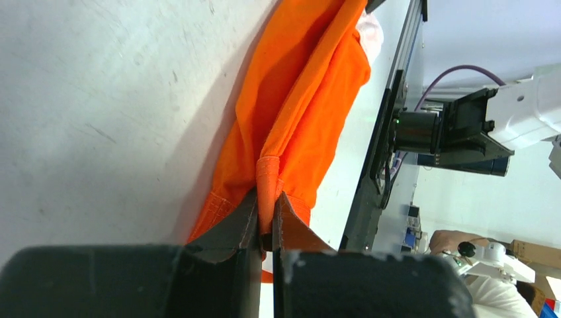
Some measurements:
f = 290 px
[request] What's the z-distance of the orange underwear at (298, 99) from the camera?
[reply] 14.8 cm
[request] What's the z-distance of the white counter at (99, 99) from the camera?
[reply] 9.1 cm
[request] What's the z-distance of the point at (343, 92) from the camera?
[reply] 20.3 cm
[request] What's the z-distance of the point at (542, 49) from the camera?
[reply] 55.2 cm
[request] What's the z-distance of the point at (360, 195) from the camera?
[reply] 38.1 cm
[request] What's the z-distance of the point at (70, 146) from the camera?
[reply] 8.6 cm
